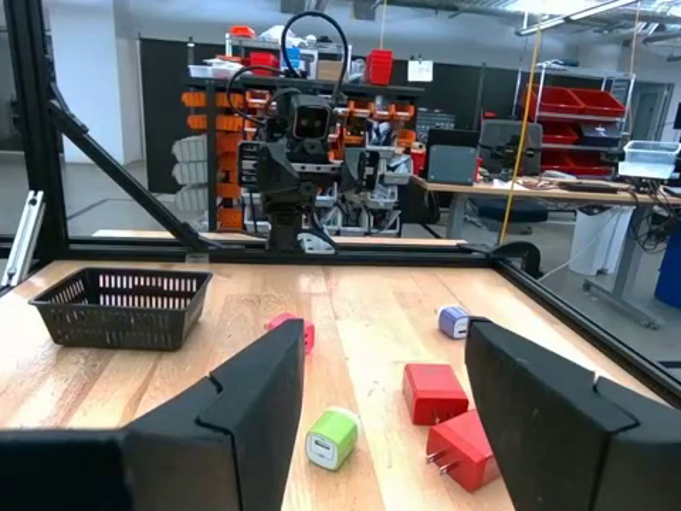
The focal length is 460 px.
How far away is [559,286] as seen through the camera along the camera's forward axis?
3140mm

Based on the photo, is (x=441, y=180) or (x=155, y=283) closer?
(x=155, y=283)

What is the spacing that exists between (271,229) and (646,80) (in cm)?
544.8

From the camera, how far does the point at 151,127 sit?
4.589m

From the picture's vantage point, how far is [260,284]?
0.667 metres

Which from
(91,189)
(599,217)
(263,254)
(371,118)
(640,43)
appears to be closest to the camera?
(263,254)

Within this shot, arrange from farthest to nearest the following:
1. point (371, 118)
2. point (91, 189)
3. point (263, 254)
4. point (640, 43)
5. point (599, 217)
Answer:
1. point (640, 43)
2. point (91, 189)
3. point (599, 217)
4. point (371, 118)
5. point (263, 254)

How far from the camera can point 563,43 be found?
15.368ft

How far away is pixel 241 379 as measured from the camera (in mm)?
72

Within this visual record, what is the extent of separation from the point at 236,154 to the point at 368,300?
2.119m

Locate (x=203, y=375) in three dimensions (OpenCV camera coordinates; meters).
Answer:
(-0.130, 0.114, 0.433)

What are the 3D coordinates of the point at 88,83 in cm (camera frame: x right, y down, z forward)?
(-265.3, -181.4, 479.5)

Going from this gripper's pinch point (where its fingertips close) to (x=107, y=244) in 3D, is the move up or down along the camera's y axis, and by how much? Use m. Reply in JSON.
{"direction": "up", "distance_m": 0.037}

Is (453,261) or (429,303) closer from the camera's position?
(429,303)

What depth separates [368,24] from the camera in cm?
462.7

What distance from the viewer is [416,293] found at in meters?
0.669

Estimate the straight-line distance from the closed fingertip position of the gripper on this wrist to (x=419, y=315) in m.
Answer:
0.501

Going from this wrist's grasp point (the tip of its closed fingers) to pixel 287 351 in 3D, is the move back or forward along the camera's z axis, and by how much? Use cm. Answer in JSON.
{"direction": "back", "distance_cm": 2.4}

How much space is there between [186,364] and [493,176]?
7.927 feet

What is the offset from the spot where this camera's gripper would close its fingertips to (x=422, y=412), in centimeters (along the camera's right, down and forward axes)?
(5.7, 11.1, 27.1)

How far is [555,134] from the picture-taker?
405.3 centimetres

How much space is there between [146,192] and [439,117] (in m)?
3.971

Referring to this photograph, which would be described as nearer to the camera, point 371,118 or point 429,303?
point 429,303

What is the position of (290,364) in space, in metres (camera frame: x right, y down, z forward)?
(-0.009, 0.020, 0.085)

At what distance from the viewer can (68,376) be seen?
16.29 inches

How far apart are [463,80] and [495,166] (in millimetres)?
2194

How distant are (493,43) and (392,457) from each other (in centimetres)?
517.9
